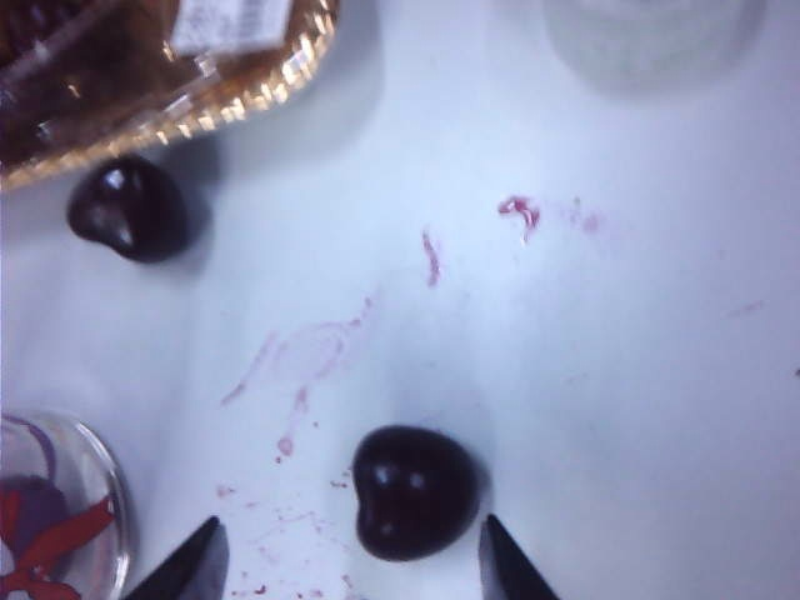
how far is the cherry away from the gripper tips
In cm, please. 2.4 cm
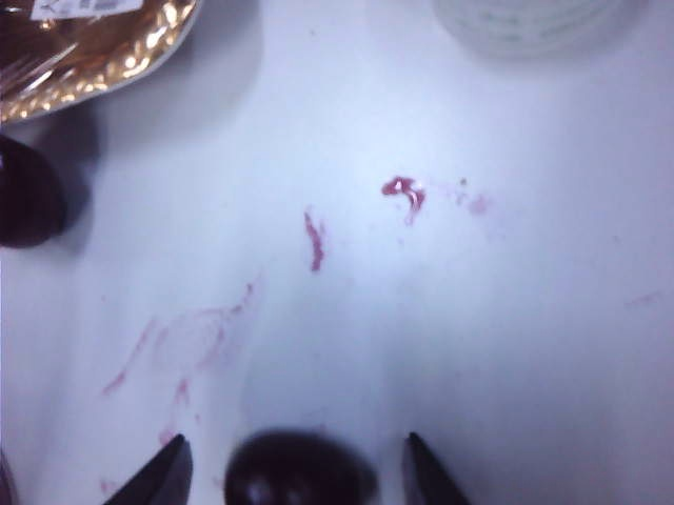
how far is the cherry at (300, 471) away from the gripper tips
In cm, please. 0.6 cm
